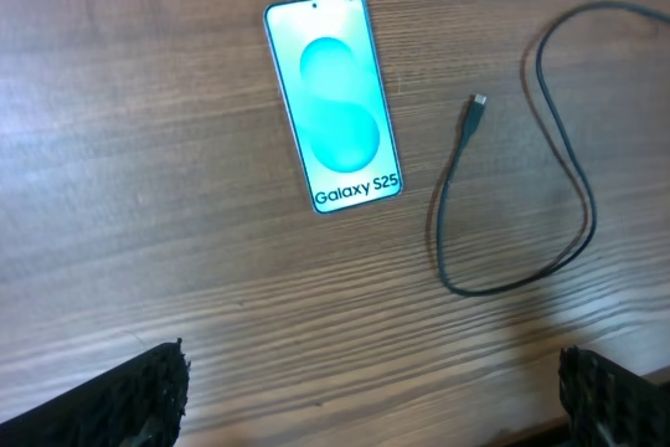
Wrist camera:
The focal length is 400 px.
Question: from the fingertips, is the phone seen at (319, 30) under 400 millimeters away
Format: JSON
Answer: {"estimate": true}

